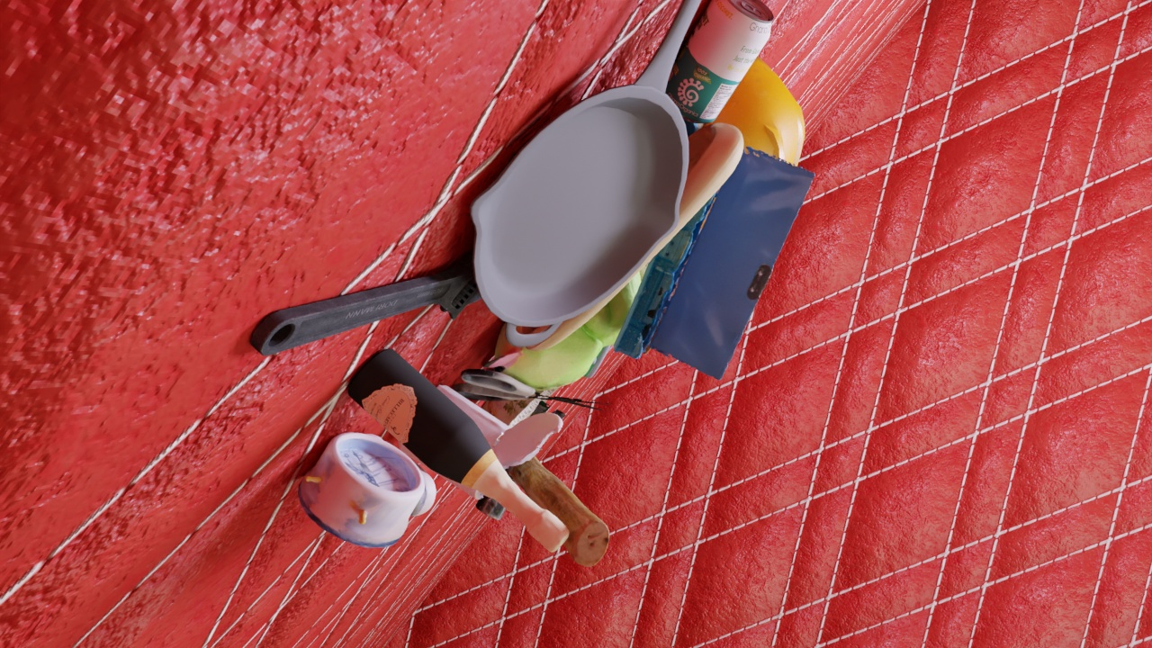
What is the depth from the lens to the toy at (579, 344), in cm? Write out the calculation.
Edge pixels: (505, 371), (640, 285)
True size across the view: about 17.1 cm
Apparent size = sqrt((640 - 505)^2 + (371 - 285)^2) = 160 px
Focal length: about 830 px
Distance from the camera = focal length * true size / apparent size = 830 * 17.1 / 160 = 88.7 cm
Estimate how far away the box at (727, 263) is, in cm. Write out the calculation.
Edge pixels: (765, 154), (668, 356)
True size across the view: about 21.5 cm
Apparent size = sqrt((765 - 668)^2 + (356 - 154)^2) = 224 px
Distance from the camera = focal length * true size / apparent size = 830 * 21.5 / 224 = 79.7 cm
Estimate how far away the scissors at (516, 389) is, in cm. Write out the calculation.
Edge pixels: (457, 391), (593, 401)
True size across the view: about 14.2 cm
Apparent size = sqrt((593 - 457)^2 + (401 - 391)^2) = 136 px
Distance from the camera = focal length * true size / apparent size = 830 * 14.2 / 136 = 86.7 cm
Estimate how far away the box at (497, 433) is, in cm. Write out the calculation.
Edge pixels: (436, 388), (562, 420)
True size across the view: about 12.0 cm
Apparent size = sqrt((562 - 436)^2 + (420 - 388)^2) = 130 px
Distance from the camera = focal length * true size / apparent size = 830 * 12.0 / 130 = 76.6 cm
